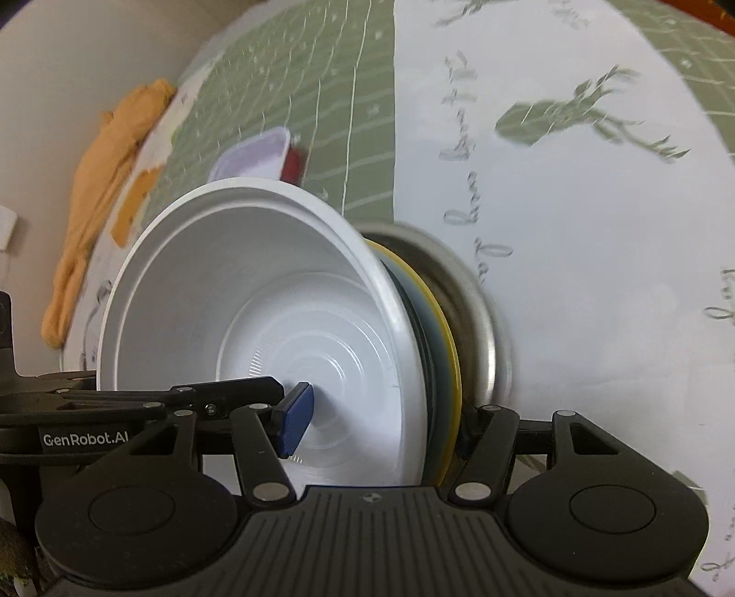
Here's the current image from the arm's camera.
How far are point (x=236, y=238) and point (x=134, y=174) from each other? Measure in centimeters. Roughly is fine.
roughly 89 cm

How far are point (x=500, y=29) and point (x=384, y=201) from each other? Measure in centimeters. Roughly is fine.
roughly 27 cm

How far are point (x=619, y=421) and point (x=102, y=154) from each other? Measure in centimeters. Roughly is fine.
roughly 126 cm

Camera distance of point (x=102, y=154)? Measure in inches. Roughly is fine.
29 in.

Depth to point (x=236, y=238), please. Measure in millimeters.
Its depth is about 125 mm.

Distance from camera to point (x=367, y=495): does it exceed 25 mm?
yes

